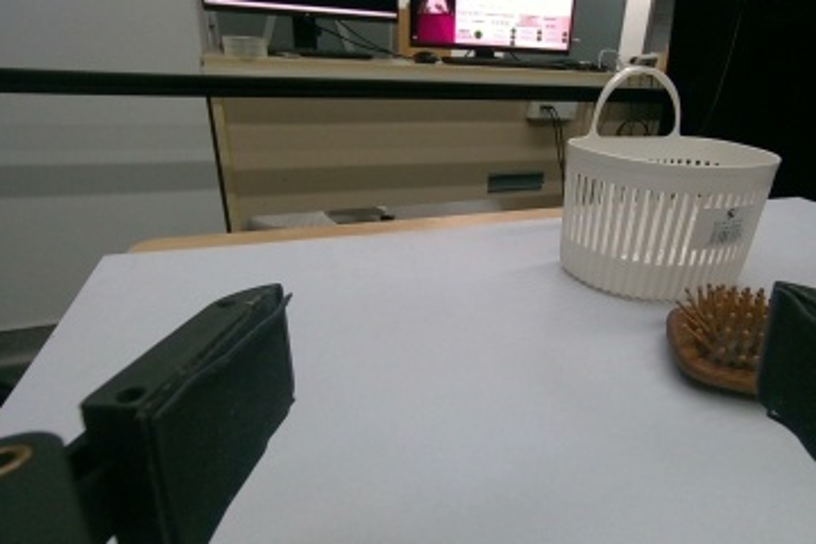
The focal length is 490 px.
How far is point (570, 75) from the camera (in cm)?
161.1
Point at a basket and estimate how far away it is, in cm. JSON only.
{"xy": [667, 216], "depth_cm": 32.3}
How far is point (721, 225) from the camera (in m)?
0.33
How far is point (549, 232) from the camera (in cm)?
49.2
